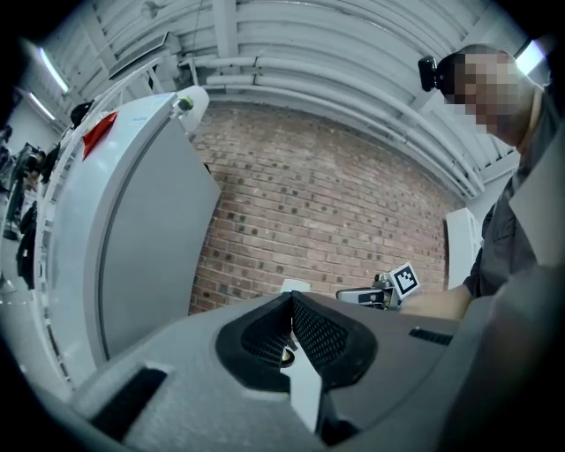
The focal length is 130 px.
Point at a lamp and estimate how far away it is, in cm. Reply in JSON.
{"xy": [293, 286], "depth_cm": 51.3}
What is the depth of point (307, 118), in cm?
102.7
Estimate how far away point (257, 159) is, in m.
0.863
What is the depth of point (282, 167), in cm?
86.8
